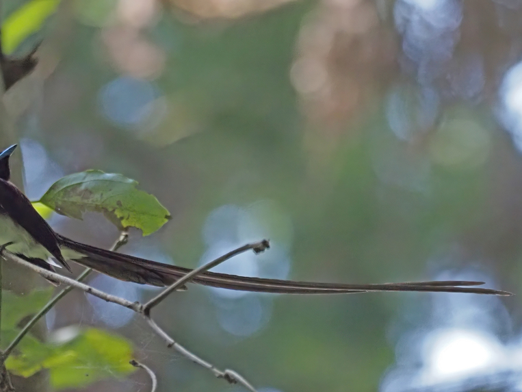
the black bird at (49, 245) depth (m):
0.484
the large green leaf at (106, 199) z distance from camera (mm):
483
